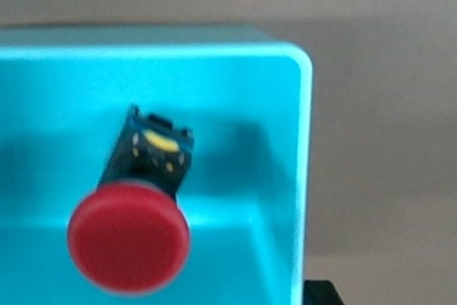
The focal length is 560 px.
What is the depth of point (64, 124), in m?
0.246
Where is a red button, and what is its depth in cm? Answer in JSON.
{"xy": [128, 230], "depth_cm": 17.1}
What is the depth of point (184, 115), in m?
0.243
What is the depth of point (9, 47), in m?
0.173
